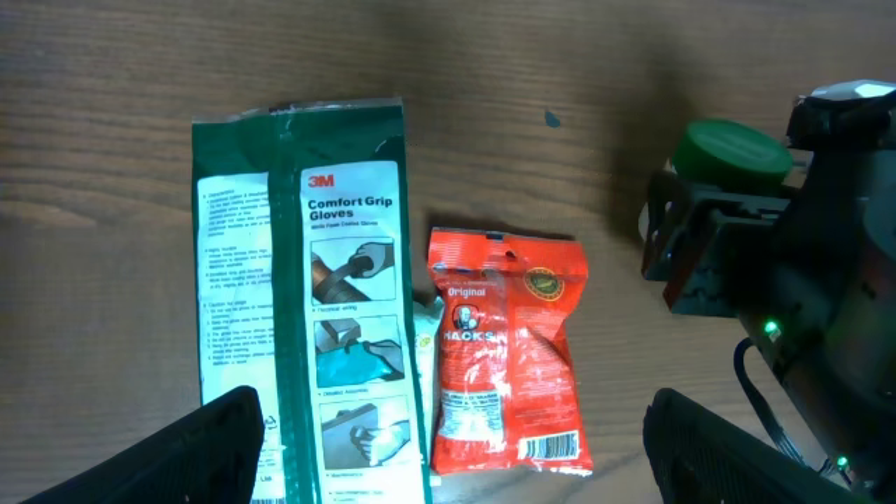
Query: aligned with the red snack bag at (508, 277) within 2 inches?
Result: No
Query: How much space is there between your fingertips and the green packet? Use inches.
Result: 7.6
Query: How far does the hand need to go straight ahead to be even with the red snack bag? Use inches.
Result: 7.6
